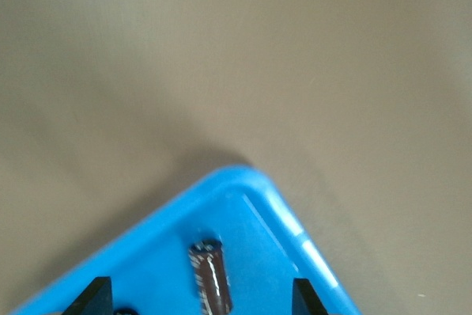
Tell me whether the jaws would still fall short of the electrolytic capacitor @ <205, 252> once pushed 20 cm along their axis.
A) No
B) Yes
A)
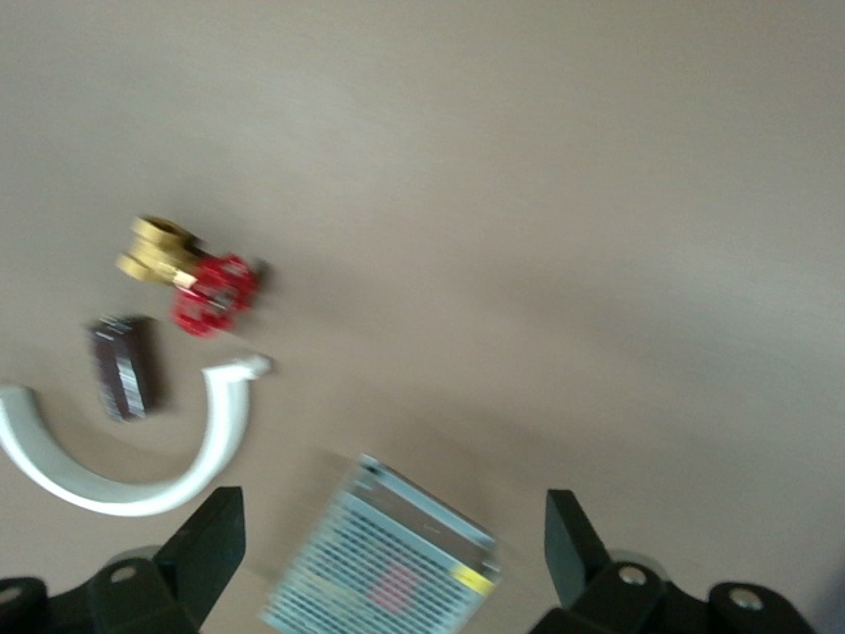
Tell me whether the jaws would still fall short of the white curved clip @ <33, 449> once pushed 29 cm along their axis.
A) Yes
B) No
B)
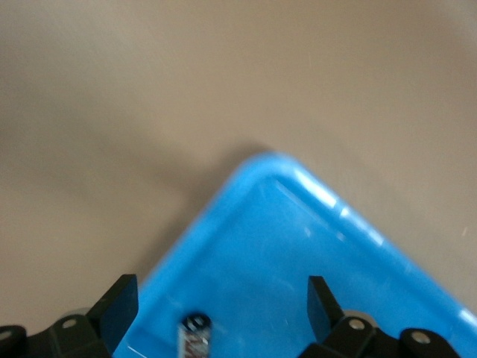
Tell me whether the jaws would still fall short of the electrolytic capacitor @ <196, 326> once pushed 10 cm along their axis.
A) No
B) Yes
A)
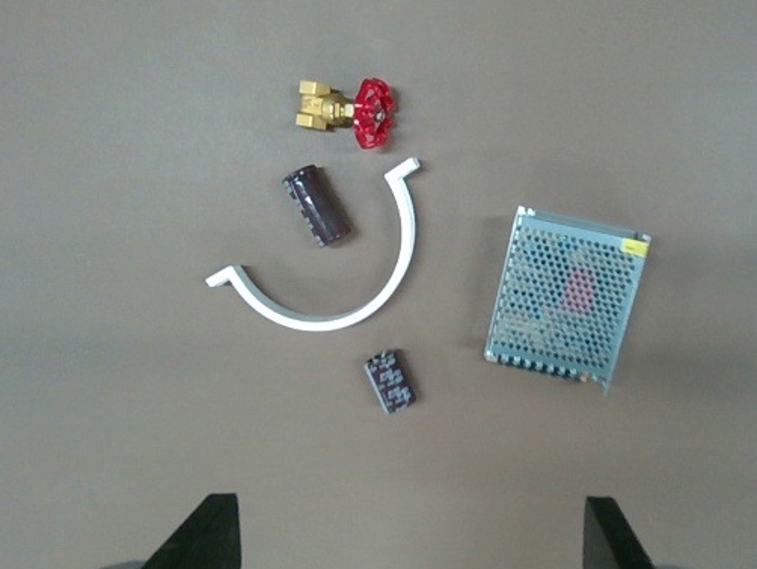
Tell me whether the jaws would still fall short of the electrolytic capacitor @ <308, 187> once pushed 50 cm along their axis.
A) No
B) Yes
A)
